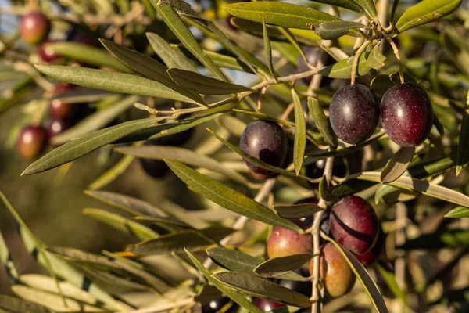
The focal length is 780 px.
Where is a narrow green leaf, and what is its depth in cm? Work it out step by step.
Pixel: (111, 82)
Edges: (36, 66), (195, 102)
Apparent size = √((195 − 36)² + (102 − 66)²) = 163 px
Physical size ≈ 6.0 cm
Distance from the camera = focal length × physical size ÷ apparent size = 780 × 6.0 ÷ 163 = 28.7 cm
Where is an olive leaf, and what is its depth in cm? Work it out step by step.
Pixel: (227, 196)
Edges: (165, 160), (299, 229)
Apparent size = √((299 − 165)² + (229 − 160)²) = 151 px
Physical size ≈ 5.4 cm
Distance from the camera = focal length × physical size ÷ apparent size = 780 × 5.4 ÷ 151 = 27.9 cm
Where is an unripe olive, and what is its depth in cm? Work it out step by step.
Pixel: (334, 271)
Edges: (323, 246), (343, 294)
Apparent size = √((343 − 323)² + (294 − 246)²) = 52 px
Physical size ≈ 2.0 cm
Distance from the camera = focal length × physical size ÷ apparent size = 780 × 2.0 ÷ 52 = 30.0 cm
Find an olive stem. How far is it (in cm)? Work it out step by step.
Pixel: (316, 236)
Edges: (312, 311), (327, 158)
Apparent size = √((327 − 312)² + (311 − 158)²) = 154 px
Physical size ≈ 5.8 cm
Distance from the camera = focal length × physical size ÷ apparent size = 780 × 5.8 ÷ 154 = 29.4 cm
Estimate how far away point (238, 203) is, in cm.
27.9
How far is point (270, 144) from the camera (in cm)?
28.9
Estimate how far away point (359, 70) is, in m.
0.262
